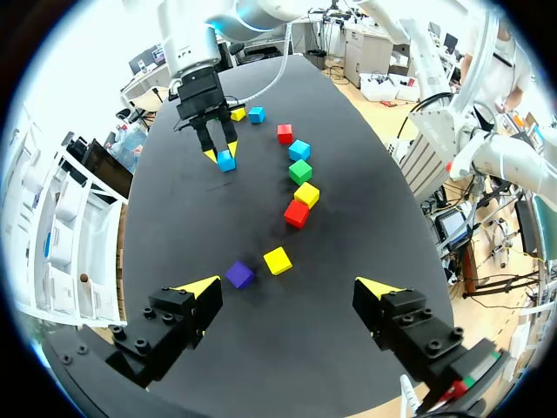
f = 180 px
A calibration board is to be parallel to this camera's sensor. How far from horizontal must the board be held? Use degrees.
Around 26°
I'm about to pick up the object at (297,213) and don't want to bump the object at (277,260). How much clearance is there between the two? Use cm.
Around 4 centimeters
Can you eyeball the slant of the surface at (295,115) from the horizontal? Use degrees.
Around 0°
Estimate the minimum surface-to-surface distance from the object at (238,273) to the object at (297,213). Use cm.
Around 9 centimeters
